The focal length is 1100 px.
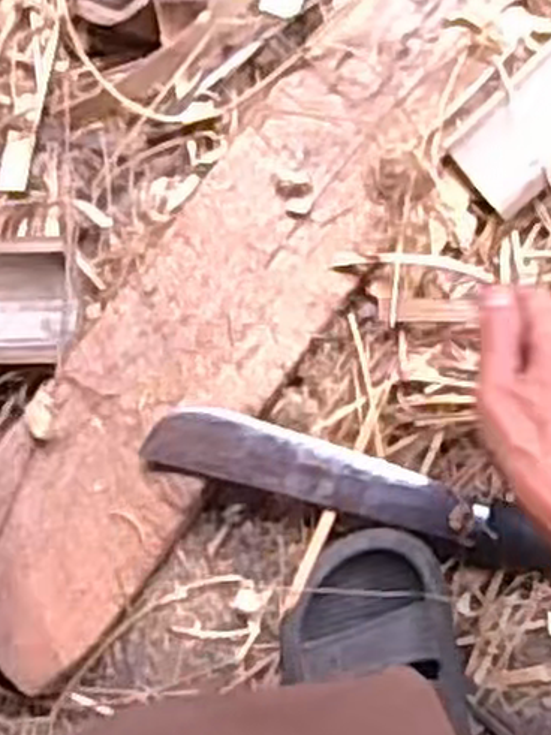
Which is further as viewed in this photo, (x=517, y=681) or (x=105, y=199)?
(x=105, y=199)

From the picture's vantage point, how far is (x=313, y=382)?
0.706 metres

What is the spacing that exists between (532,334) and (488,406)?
0.162ft

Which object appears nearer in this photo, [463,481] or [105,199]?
[463,481]

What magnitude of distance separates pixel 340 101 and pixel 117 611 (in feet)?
1.160

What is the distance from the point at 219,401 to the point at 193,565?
115mm

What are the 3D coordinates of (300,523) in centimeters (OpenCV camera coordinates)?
(1.6, 10.0, 70.9)

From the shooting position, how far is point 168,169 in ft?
2.511

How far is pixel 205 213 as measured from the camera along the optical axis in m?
0.714

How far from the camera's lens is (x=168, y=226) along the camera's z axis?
0.720m

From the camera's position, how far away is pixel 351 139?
69.4 centimetres

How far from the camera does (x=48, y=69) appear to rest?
774 millimetres

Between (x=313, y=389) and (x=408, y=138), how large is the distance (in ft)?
0.553

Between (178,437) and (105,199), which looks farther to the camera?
(105,199)

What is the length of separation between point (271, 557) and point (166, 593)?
0.073 meters

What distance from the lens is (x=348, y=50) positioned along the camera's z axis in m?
0.698

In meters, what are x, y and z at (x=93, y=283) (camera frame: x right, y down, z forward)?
(-0.118, -0.055, 0.744)

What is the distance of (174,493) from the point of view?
704mm

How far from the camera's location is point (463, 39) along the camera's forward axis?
0.675 m

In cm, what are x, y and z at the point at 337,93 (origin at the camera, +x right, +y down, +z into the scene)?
(4.0, -17.3, 69.7)

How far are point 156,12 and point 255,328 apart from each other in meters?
0.224
